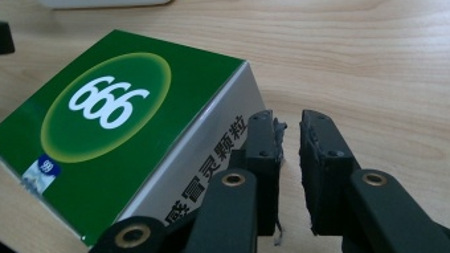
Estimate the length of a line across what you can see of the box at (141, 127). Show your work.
Physical span ≈ 9.3 cm
Endpoints: (50, 207), (222, 56)
Span in pixels = √((222 - 50)² + (207 - 56)²) = 229 px
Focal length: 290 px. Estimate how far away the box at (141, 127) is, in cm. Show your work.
Distance from the camera = focal length · physical span / span in pixels = 290 · 9.3 / 229 = 11.8 cm
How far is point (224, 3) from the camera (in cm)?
28.5
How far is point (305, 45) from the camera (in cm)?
21.7
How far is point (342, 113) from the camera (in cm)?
17.2
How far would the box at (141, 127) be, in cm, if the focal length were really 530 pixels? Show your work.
Distance from the camera = focal length · physical span / span in pixels = 530 · 9.3 / 229 = 21.5 cm
